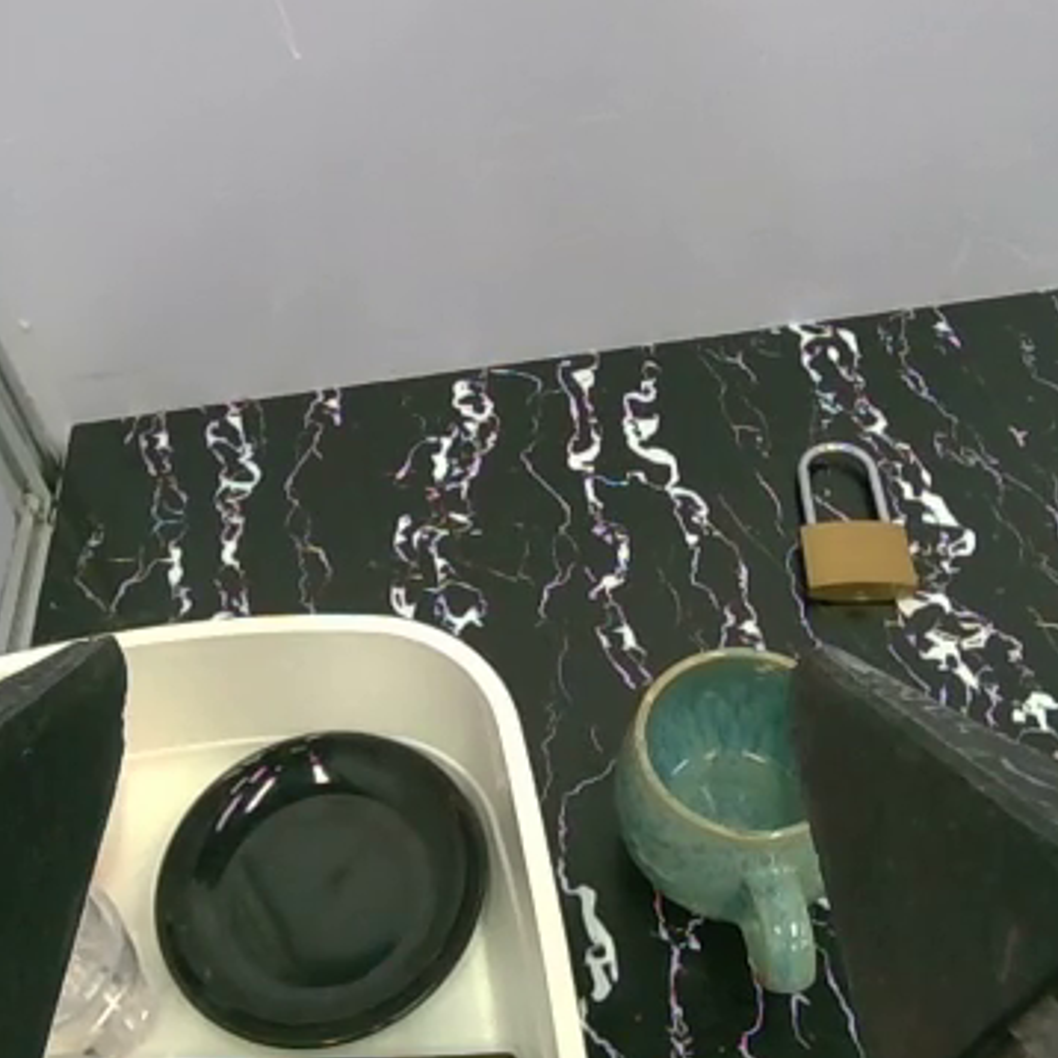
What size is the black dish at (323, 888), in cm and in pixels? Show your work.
Real size: about 14.8 cm
Edges: (183, 992), (457, 786)
Size in pixels = sqrt((457 - 183)^2 + (992 - 786)^2) = 343 px
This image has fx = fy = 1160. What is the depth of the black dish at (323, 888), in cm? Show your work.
Distance from the camera = focal length * real size / size in pixels = 1160 * 14.8 / 343 = 50.1 cm
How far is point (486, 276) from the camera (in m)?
0.728
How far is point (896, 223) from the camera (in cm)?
73.1
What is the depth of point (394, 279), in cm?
72.2
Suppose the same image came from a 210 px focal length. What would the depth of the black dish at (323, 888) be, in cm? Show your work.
Distance from the camera = focal length * real size / size in pixels = 210 * 14.8 / 343 = 9.1 cm
